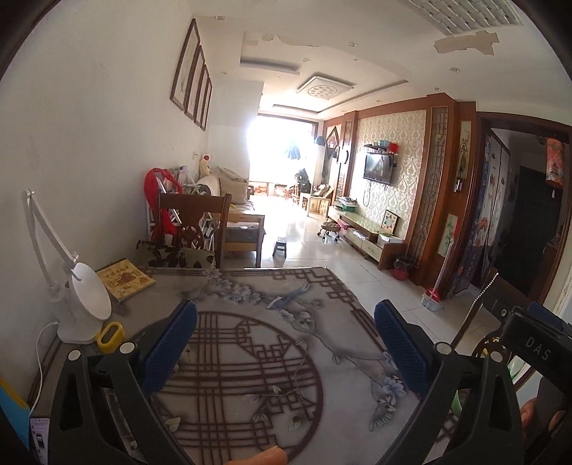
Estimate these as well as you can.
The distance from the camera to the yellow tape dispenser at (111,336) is thirty-four centimetres.
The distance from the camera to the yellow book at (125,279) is fifty-seven centimetres.
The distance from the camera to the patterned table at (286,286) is seventy-one centimetres.
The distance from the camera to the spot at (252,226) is two hundred thirty-five centimetres.
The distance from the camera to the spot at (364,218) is three hundred fifty-nine centimetres.
